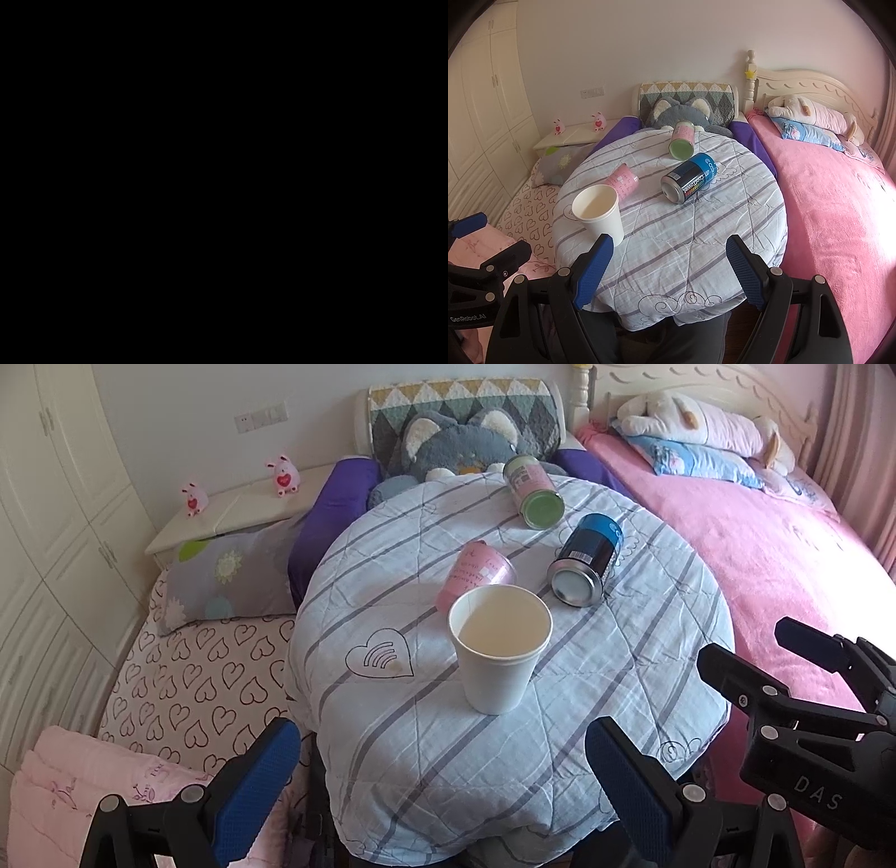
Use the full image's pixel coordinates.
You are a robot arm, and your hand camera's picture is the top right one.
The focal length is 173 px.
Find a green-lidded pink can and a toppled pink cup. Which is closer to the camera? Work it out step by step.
Green-lidded pink can: pixel (682, 138), depth ≈ 41.0 cm
Toppled pink cup: pixel (623, 179), depth ≈ 31.8 cm
Compare the depths: 31.8 < 41.0
Closer: toppled pink cup
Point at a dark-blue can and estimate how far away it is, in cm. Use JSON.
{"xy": [689, 179], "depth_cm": 31.2}
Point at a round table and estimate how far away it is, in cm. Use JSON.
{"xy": [700, 252], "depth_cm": 25.7}
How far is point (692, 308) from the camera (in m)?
0.208
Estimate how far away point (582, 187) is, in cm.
38.9
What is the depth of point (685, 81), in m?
1.065
